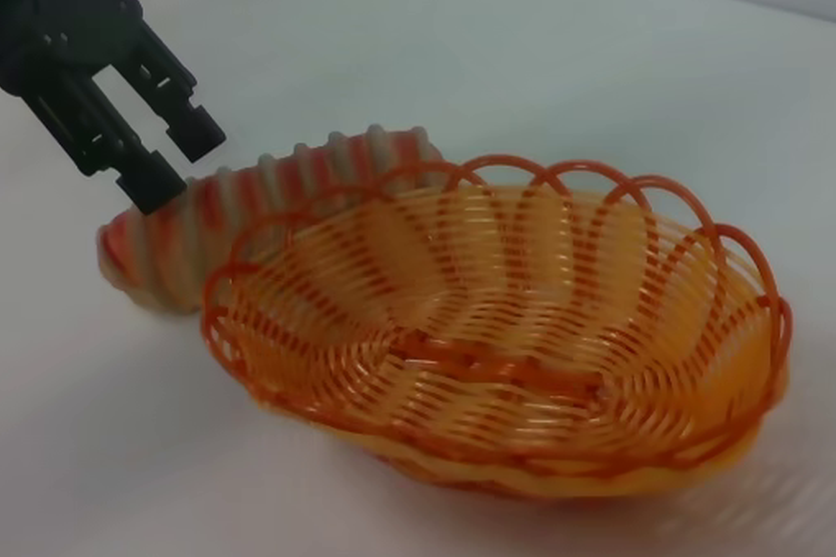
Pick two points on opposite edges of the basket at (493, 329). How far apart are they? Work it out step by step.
True size ≈ 18.6 cm
Opposite edges: (204, 305), (791, 344)
Size in pixels = sqrt((791 - 204)^2 + (344 - 305)^2) = 588 px
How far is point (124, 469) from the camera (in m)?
0.344
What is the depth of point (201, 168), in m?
0.518
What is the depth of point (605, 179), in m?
0.439
